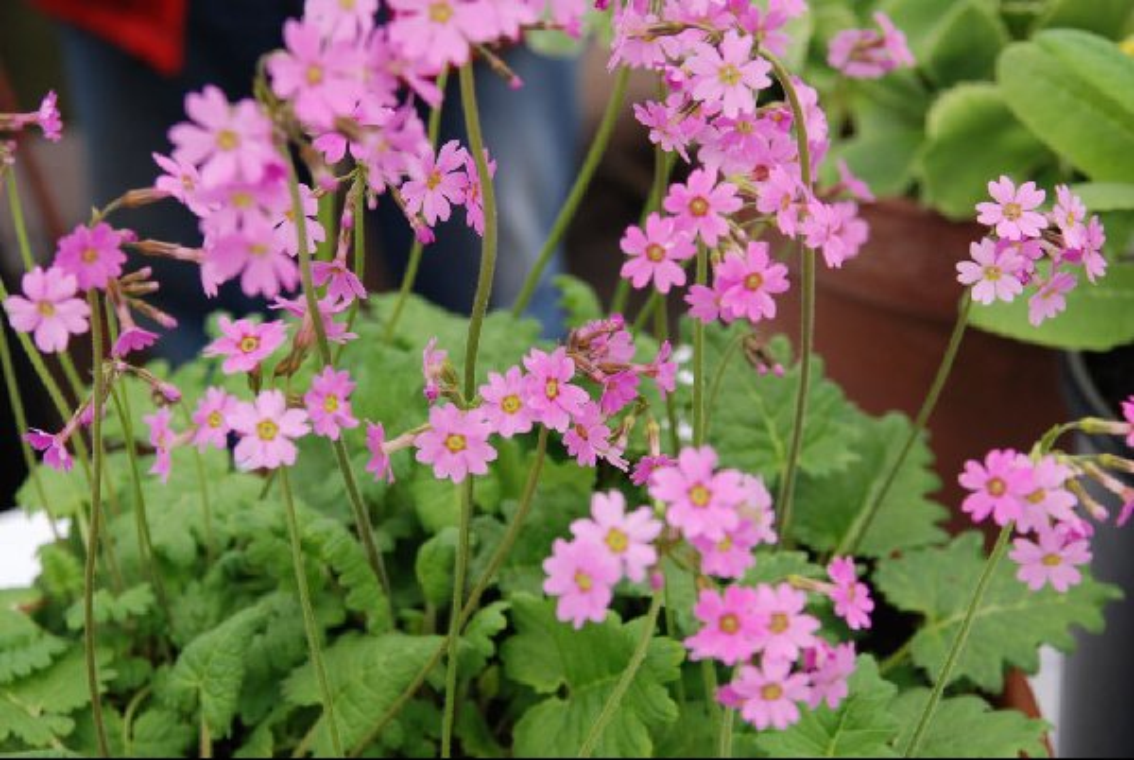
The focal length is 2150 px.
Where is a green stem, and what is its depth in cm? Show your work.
Location: (95, 528)
Opposite edges: (95, 293), (99, 751)
Span in pixels = sqrt((99 - 95)^2 + (751 - 293)^2) = 458 px
True span ≈ 15.3 cm
Depth = focal length * true span / span in pixels = 2150 * 15.3 / 458 = 71.8 cm
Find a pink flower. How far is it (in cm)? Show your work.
Location: (581, 581)
Opposite edges: (573, 541), (586, 621)
Span in pixels = sqrt((586 - 573)^2 + (621 - 541)^2) = 81 px
True span ≈ 2.0 cm
Depth = focal length * true span / span in pixels = 2150 * 2.0 / 81 = 53.1 cm
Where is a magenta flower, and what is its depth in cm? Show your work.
Location: (620, 534)
Opposite edges: (592, 507), (654, 564)
Span in pixels = sqrt((654 - 592)^2 + (564 - 507)^2) = 84 px
True span ≈ 2.1 cm
Depth = focal length * true span / span in pixels = 2150 * 2.1 / 84 = 53.8 cm
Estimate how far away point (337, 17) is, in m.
0.517
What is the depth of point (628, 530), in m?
0.547
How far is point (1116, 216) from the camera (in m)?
0.885
